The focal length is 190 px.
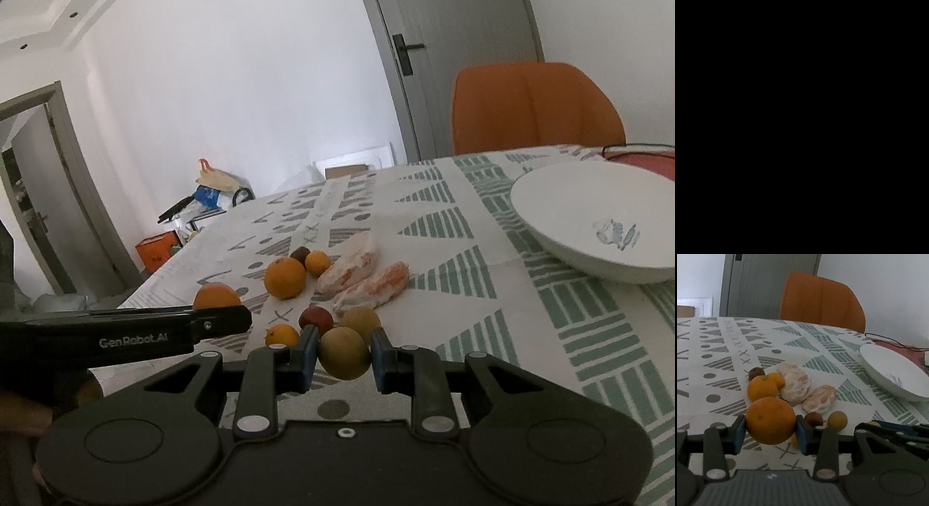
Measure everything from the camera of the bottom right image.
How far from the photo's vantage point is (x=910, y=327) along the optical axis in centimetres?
90.7

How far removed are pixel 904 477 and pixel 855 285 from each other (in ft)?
4.790

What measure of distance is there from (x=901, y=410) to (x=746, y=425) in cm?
29.5

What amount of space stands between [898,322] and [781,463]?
1092 mm

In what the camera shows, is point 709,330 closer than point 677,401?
No

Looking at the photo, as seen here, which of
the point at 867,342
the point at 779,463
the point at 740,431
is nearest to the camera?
the point at 740,431

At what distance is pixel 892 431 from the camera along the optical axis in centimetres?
14.6

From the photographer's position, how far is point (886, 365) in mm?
434

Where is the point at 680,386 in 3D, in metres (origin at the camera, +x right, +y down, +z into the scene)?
(-0.160, 0.009, 0.209)

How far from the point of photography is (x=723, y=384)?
9.45 inches

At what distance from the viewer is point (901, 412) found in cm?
30.5

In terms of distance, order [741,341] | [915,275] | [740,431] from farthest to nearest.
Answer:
[915,275] > [741,341] > [740,431]

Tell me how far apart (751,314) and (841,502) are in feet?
5.823

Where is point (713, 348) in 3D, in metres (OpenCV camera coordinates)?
(-0.159, -0.057, 0.306)

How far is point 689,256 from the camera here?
107.4 centimetres

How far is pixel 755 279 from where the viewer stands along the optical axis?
1.449 metres

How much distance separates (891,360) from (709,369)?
0.418 meters

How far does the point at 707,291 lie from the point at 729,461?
1630 millimetres

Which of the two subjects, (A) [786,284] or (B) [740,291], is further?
(B) [740,291]

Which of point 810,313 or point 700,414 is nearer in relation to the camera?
point 700,414

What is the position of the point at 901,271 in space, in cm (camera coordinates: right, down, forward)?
(62.7, -63.6, 87.7)

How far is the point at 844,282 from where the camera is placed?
1.356m

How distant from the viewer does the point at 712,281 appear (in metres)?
1.303
